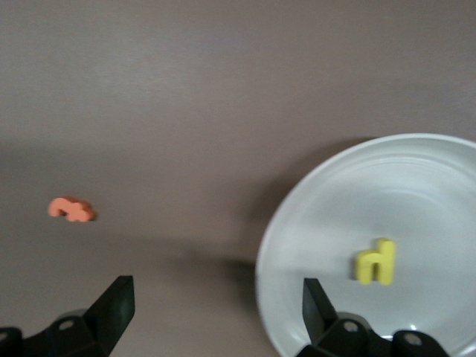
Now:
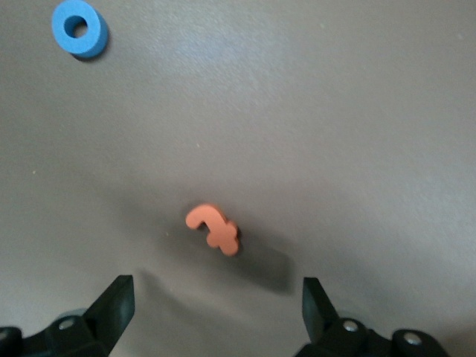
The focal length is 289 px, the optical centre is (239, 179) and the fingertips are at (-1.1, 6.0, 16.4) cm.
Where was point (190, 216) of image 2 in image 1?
[49, 209]
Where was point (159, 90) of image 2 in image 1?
out of view
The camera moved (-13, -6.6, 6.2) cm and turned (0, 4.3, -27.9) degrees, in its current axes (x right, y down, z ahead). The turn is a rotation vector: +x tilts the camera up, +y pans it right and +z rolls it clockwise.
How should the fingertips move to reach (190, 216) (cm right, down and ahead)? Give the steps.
Same point in image 1: (49, 209)
Lens distortion: small
Corrected for the turn = (49, 209) rotated by (0, -4.3, 27.9) degrees = (26, 108)
Disparity in x = 26 - 190 = -164 px
Pixels from centre = 26 - 239 = -213 px
Depth = (focal length × move right - pixels from centre × move ahead) / disparity = (289 × (-13) - (-213) × 6.2) / (-164) = (-3757 - (-1320.6)) / (-164) = -2436.4 / (-164) = 14.9 cm
Right of the camera = (x - centre x) × depth / focal length = (190 - 239) × 14.9 / 289 = -2.5 cm
Down from the camera = (y - centre y) × depth / focal length = (216 - 179) × 14.9 / 289 = 1.9 cm
Offset = (right, down, depth) - fingertips = (-2.5, 1.9, 14.9) - (-1.1, 6.0, 16.4) = (-1.4, -4.1, -1.5) cm
If I closed now, would that point be between the fingertips? no
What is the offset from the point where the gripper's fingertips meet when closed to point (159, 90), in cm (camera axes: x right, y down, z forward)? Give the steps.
Same point in image 1: out of view, so can't triangulate
Estimated depth ≈ 14.9 cm
Right of the camera = (x - centre x) × depth / focal length = (159 - 239) × 14.9 / 289 = -4.1 cm
Down from the camera = (y - centre y) × depth / focal length = (90 - 179) × 14.9 / 289 = -4.6 cm
Offset = (right, down, depth) - fingertips = (-4.1, -4.6, 14.9) - (-1.1, 6.0, 16.4) = (-3.0, -10.6, -1.5) cm
If I closed now, would that point be between the fingertips? no
